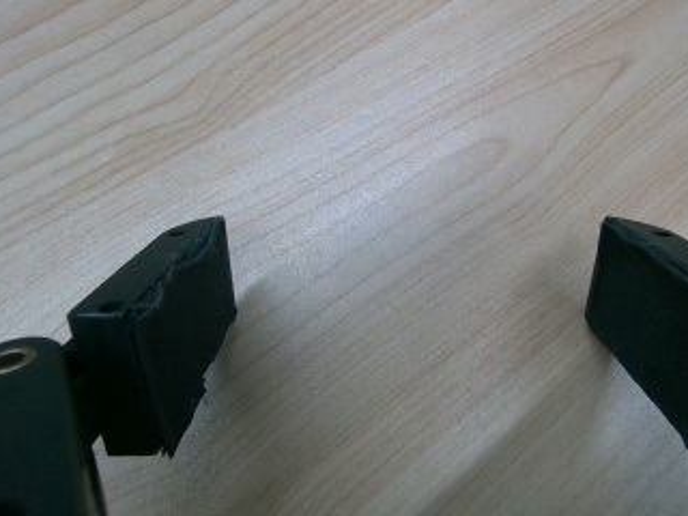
Does pixel <510, 132> fall at a range of less than 30 cm from the camera?
yes
Could you figure out which of pixel <615, 312> and pixel <570, 37> is farther away?
The farther one is pixel <570, 37>.
depth of pixel <265, 26>
The camera is 14.1 cm from pixel <265, 26>.
Where along the depth axis is pixel <572, 299>, counting from the camera?
Roughly 10.2 cm from the viewpoint.
Where along the depth axis is pixel <428, 398>, counting from the camera?
9.6 cm or so.
What's the camera's distance to pixel <284, 489>?
Roughly 9.1 cm from the viewpoint.
What is the distance between pixel <572, 299> and pixel <428, 398>, measured point to point?
roughly 4.0 cm
